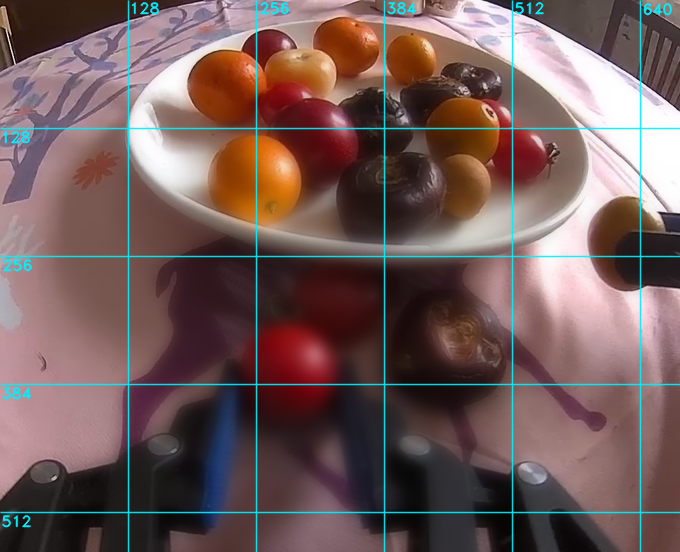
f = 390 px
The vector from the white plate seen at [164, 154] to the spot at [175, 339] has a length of 10 cm.
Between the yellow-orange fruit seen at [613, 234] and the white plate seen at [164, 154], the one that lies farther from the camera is the white plate.
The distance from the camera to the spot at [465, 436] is 12 cm.
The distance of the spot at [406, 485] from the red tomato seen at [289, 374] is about 5 cm.
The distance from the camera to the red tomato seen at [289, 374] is 11 cm.
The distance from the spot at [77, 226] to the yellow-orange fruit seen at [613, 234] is 24 cm.
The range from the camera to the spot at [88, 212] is 18 cm.
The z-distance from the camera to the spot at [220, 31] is 37 cm.
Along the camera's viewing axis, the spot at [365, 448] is 8 cm out.
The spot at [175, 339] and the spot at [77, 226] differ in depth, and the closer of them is the spot at [175, 339].
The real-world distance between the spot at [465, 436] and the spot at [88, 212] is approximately 21 cm.
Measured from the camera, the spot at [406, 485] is 7 cm away.
